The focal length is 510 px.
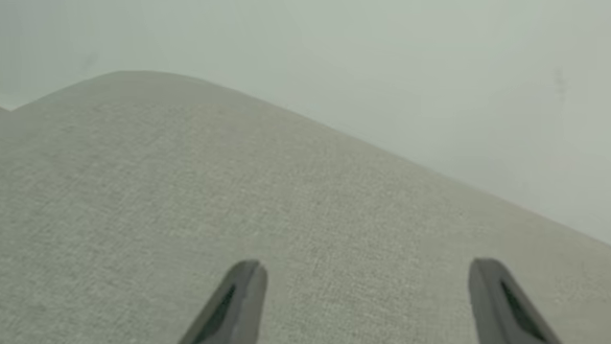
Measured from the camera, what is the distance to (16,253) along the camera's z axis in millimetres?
232

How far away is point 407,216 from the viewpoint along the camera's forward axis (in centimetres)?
34.8

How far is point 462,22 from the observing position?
2.069ft

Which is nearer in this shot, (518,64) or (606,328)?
(606,328)

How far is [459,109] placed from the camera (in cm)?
67.7

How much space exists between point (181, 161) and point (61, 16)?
547 millimetres

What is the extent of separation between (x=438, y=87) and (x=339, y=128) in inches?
5.83

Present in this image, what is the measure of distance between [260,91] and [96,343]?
0.561 meters

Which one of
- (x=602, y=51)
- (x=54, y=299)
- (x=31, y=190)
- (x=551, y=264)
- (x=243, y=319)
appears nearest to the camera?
(x=243, y=319)

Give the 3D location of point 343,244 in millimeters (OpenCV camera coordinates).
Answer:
(22, 42, 300)

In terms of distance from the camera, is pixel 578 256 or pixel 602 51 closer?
pixel 578 256

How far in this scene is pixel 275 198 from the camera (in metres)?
0.323

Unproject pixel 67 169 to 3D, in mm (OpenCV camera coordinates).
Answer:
(-132, -1, 296)

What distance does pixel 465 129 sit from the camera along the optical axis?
2.253 feet

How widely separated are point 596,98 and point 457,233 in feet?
1.356

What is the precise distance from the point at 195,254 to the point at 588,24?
1.850 feet

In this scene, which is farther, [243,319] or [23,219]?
[23,219]

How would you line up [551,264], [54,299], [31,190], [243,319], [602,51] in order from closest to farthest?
[243,319] → [54,299] → [31,190] → [551,264] → [602,51]

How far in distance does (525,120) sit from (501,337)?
648 mm

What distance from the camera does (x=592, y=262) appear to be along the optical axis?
1.210ft

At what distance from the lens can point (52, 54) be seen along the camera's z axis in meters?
0.791

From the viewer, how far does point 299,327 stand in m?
0.236

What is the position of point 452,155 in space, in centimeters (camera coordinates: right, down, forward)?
(20.7, -2.4, 70.7)
